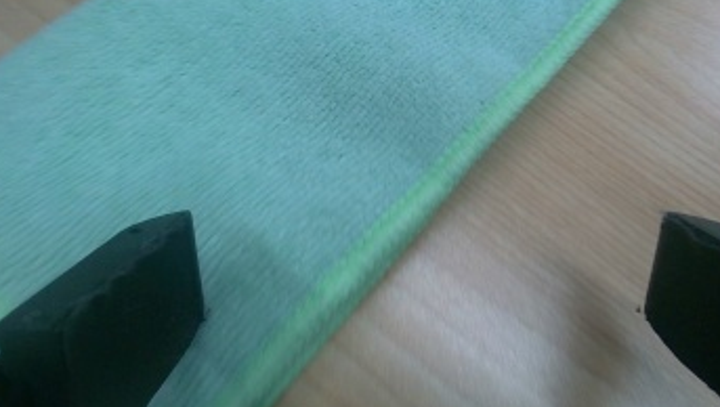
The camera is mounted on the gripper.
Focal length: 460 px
The cloth at pixel 255,105 is at a depth of 131 mm.
The scene depth at the spot at 280,36 is 141 mm.
The z-distance from the camera to the spot at 47,89 is 138 mm.
Of the spot at 446,277 and the spot at 196,378, the camera is farther from the spot at 446,277.
A straight line from the spot at 280,36 to the cloth at pixel 255,105 would be 26 mm long.
The range from the camera to the spot at 70,22 is 149 mm.
The distance between the lens and the spot at 416,326 is 105 mm.
The spot at 542,26 has a depth from the camera of 138 mm.
